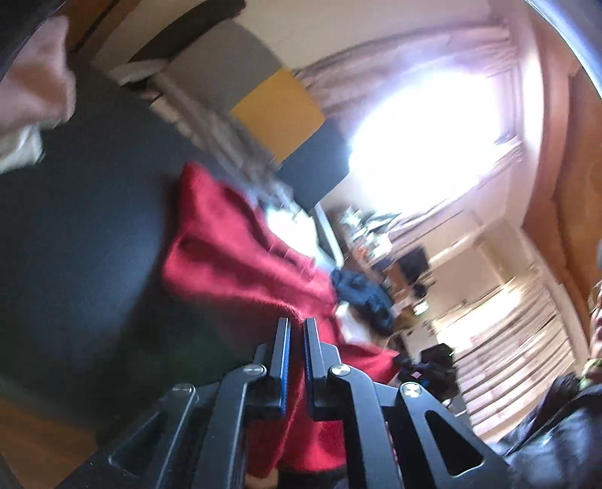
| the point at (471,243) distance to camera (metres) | 2.70 |
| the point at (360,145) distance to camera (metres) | 1.22 |
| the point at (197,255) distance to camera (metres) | 0.27 |
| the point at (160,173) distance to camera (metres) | 0.29 |
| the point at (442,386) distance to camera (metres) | 0.35 |
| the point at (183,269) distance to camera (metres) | 0.24 |
